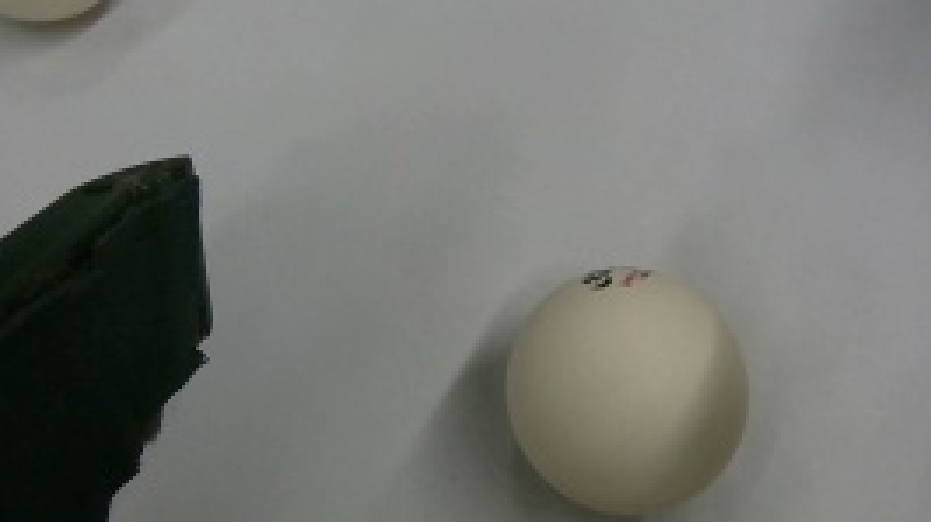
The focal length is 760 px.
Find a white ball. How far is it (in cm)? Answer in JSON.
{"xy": [628, 383], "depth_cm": 11.3}
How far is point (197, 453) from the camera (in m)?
0.136
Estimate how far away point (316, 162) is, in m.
0.173
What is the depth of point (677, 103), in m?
0.192
